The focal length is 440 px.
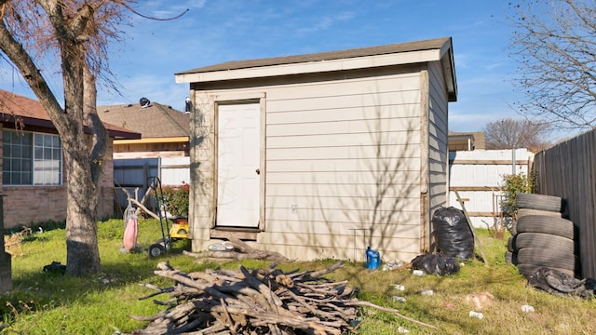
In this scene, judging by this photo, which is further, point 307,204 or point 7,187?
point 7,187

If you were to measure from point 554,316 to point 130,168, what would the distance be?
14.1 meters

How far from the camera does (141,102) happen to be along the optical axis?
20781 millimetres

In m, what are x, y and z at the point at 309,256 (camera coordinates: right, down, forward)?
(0.21, 1.60, 7.86)

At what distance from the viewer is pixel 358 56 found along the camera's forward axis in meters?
7.44

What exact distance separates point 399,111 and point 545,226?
9.06 ft

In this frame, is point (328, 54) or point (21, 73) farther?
point (328, 54)

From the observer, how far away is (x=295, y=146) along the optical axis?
8039 mm

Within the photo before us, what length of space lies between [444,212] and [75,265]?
602cm

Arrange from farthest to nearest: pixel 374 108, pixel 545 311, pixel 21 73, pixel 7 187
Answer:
pixel 7 187
pixel 374 108
pixel 21 73
pixel 545 311

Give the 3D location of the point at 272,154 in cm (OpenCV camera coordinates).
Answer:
(-48, -24, 819)

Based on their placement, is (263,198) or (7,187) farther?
(7,187)

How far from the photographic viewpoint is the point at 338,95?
7.77 meters

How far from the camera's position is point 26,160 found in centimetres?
1182

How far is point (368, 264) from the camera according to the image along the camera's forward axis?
7090 millimetres

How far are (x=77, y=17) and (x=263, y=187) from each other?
404cm

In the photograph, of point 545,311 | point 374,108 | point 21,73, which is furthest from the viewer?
point 374,108

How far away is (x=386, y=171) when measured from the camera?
24.2 ft

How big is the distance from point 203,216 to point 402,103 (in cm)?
436

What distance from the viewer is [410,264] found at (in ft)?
22.8

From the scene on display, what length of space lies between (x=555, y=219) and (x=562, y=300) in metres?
1.43

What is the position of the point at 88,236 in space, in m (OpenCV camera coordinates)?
(-3.08, 1.02, 6.43)

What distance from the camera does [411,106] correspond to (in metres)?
7.24
